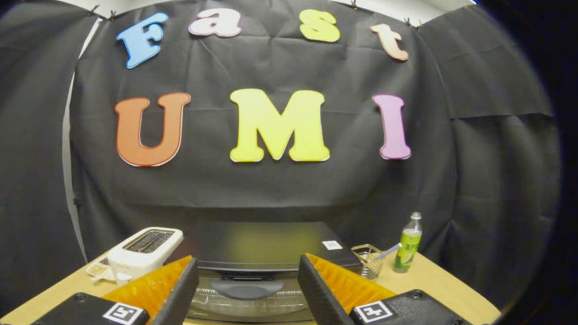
> Estimate the distance from the camera to the toaster oven at x=253, y=252. I need it in mm.
340
> Estimate the distance from the camera to the surface at x=343, y=164. I need it in mm.
767
> Estimate the distance from the camera to the grey handle at x=246, y=290. I need it in mm.
257
> Estimate the distance from the camera to the surface at x=409, y=164. I need it in mm.
825
> Estimate the distance from the camera to the bottle at x=407, y=244. I need it in mm.
497
